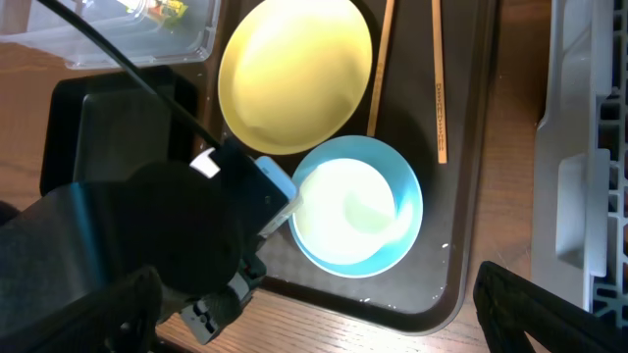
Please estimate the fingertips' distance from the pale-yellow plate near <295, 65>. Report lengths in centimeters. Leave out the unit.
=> 31
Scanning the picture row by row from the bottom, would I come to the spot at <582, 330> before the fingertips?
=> yes
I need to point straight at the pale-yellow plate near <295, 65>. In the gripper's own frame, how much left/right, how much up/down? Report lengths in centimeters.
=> 2 to the left; 4 up
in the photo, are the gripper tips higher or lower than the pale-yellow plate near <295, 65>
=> lower
